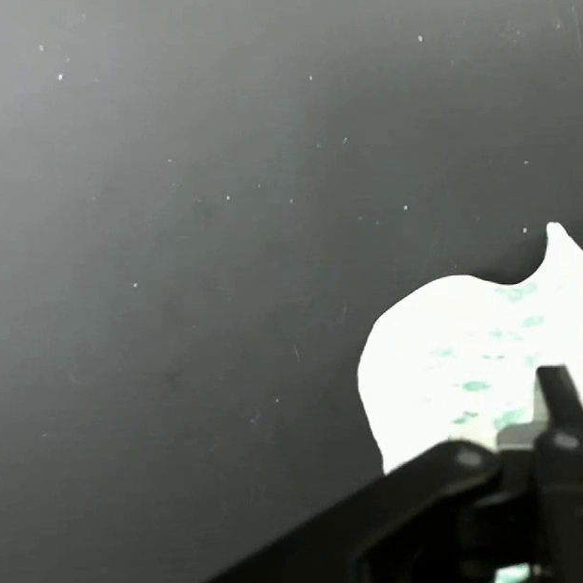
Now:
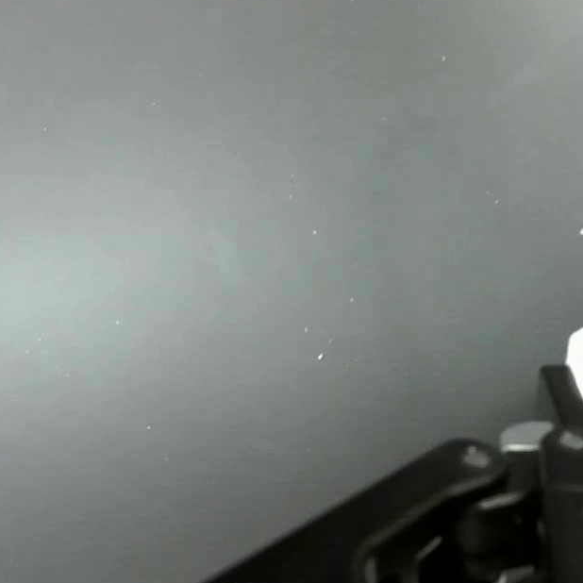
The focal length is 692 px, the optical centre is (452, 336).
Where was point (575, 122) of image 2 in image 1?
out of view
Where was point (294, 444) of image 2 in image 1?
[45, 173]
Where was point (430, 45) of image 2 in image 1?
out of view
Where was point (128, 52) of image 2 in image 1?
out of view
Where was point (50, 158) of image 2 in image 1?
out of view
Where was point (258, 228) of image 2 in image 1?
out of view
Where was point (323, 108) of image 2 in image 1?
out of view
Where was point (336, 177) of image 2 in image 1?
out of view
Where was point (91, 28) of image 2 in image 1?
out of view
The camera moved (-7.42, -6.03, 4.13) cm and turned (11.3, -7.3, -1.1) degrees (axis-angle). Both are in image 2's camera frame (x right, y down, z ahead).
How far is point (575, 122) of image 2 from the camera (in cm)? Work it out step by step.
Match in image 1: out of view, so can't triangulate
Depth by eye ≈ 27.1 cm
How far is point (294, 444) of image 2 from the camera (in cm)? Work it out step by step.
Match in image 1: (45, 173)
Lens distortion: small
Corrected for the turn = (45, 173) rotated by (-11.3, 7.3, 1.1) degrees = (166, 312)
Shift in y = 312 - 444 = -132 px
Pixels from centre = 312 - 336 = -24 px
Depth = (focal length * move down - pixels from centre * move ahead) / shift = (692 * (-6.03) - (-24) * 4.13) / (-132) = (-4172.76 - (-99.12)) / (-132) = -4073.64 / (-132) = 30.9 cm
